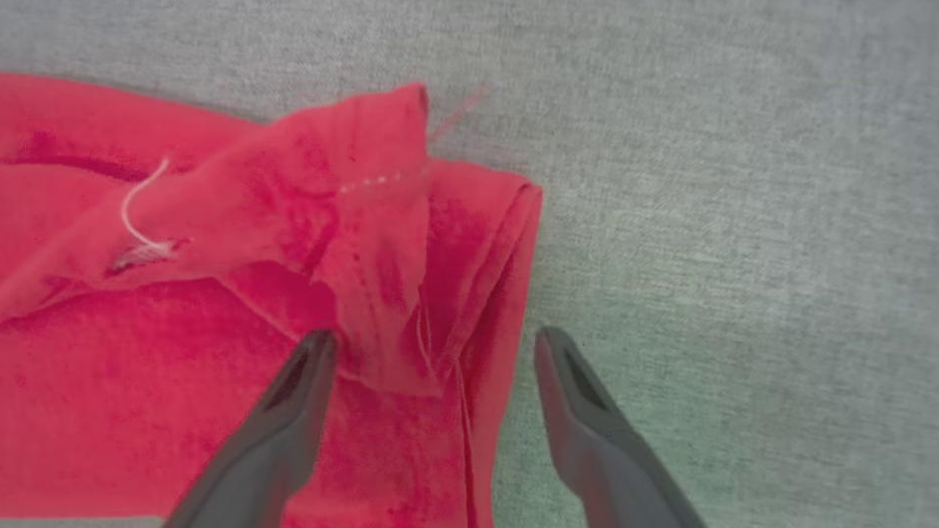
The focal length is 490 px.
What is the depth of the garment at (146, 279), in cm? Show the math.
Physical span ≈ 11.2 cm
Edge pixels: (117, 514), (168, 103)
Apparent span = √((168 - 117)² + (514 - 103)²) = 414 px
Distance from the camera = focal length · physical span / apparent span = 490 · 11.2 / 414 = 13.3 cm
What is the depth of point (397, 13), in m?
0.131
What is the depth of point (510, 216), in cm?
11.2
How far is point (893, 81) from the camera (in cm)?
11.5
